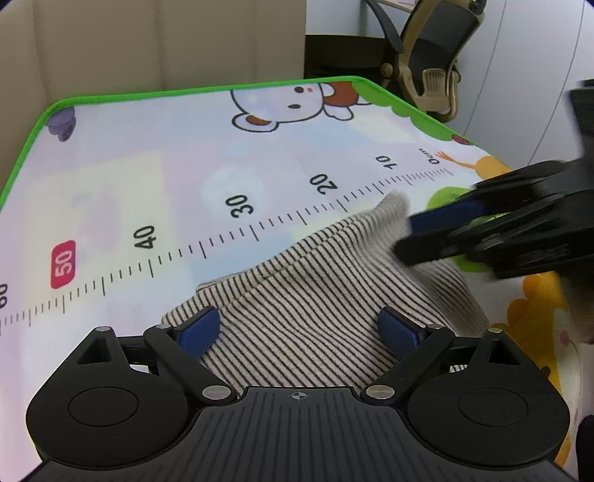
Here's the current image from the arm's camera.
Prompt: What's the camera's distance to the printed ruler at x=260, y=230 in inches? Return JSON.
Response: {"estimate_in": 9.8}

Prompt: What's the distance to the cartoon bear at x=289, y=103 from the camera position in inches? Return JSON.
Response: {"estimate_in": 15.7}

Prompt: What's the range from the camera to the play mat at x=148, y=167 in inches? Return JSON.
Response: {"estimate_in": 10.8}

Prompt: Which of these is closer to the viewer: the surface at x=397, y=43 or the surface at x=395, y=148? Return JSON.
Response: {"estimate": "surface at x=395, y=148"}

